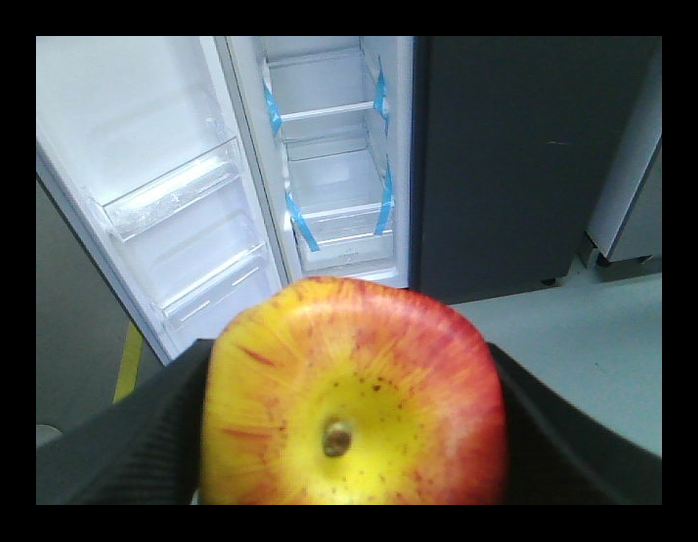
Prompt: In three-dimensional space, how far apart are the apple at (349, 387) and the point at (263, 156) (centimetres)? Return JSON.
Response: {"estimate_cm": 103.1}

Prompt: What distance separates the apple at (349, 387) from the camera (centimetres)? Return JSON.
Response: {"estimate_cm": 9.4}

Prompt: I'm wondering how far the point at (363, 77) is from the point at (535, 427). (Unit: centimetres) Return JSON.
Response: {"estimate_cm": 150.1}

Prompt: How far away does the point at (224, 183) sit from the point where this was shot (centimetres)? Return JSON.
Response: {"estimate_cm": 95.6}

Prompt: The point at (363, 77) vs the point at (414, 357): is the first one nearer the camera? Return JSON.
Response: {"estimate": false}

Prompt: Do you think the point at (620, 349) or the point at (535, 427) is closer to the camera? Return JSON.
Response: {"estimate": "point at (535, 427)"}

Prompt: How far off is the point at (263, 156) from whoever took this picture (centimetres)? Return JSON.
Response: {"estimate_cm": 107.7}

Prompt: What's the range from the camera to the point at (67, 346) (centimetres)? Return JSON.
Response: {"estimate_cm": 152.1}

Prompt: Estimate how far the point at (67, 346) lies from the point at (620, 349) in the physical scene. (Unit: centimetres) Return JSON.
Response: {"estimate_cm": 164.1}

